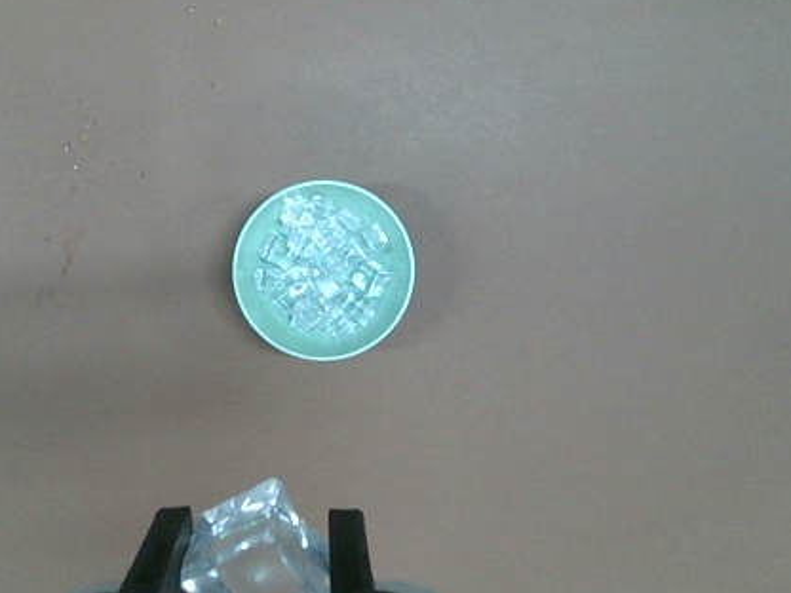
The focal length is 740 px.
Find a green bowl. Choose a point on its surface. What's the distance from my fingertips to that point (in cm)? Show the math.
Where the fingertips would meet: pixel (258, 548), depth ≈ 16.4 cm
Green bowl: pixel (270, 324), depth ≈ 57.0 cm
Ahead = object depth - fingertip depth = 57.0 - 16.4 = 40.6 cm
Right of the fingertips ≈ -1.7 cm
Down from the fingertips ≈ -2.6 cm
Total distance = sqrt(ahead^2 + right^2 + down^2) = sqrt(40.6^2 + (-1.7)^2 + (-2.6)^2) = 40.7 cm
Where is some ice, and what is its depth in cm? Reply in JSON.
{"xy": [253, 571], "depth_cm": 17.7}
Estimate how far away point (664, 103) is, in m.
0.576
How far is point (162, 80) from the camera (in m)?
0.575
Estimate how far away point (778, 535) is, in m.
0.629
